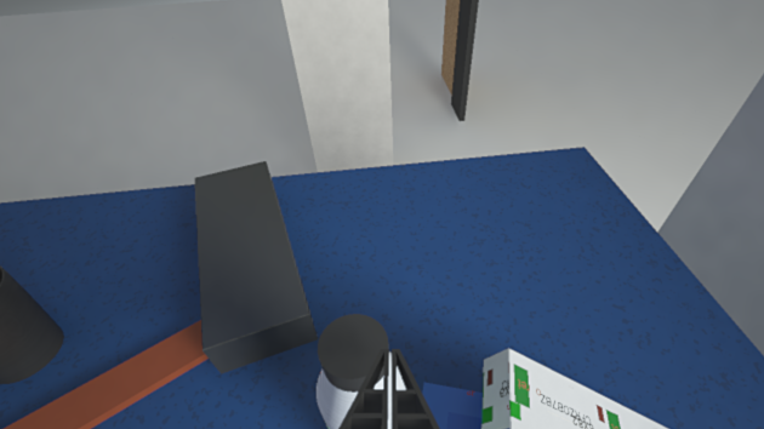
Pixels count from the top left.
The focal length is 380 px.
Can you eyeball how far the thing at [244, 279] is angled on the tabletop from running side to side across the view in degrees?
69
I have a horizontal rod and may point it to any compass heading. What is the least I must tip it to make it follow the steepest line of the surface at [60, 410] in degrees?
0
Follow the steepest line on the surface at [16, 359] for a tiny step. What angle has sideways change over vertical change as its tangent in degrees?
6
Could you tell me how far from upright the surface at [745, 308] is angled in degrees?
0
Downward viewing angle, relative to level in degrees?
43
